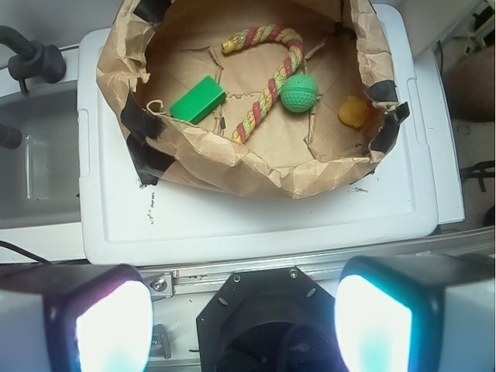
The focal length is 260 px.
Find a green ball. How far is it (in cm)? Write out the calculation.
Location: (300, 89)
Endpoints: (280, 93), (318, 93)
Size in the image = 318 − 280 = 38 px
Real size ≈ 4.0 cm
Depth = focal length × real size / size in the image = 260 × 4.0 / 38 = 27.4 cm
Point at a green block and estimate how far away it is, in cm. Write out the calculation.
Location: (198, 102)
Endpoints: (188, 92), (207, 114)
Size in the image = √((207 − 188)² + (114 − 92)²) = 29 px
Real size ≈ 3.3 cm
Depth = focal length × real size / size in the image = 260 × 3.3 / 29 = 29.6 cm
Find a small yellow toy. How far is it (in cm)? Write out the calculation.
Location: (353, 114)
Endpoints: (341, 106), (368, 118)
Size in the image = √((368 − 341)² + (118 − 106)²) = 30 px
Real size ≈ 3.2 cm
Depth = focal length × real size / size in the image = 260 × 3.2 / 30 = 27.7 cm
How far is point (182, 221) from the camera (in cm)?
29.9
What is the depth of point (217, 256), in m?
0.295
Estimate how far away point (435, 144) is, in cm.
30.1
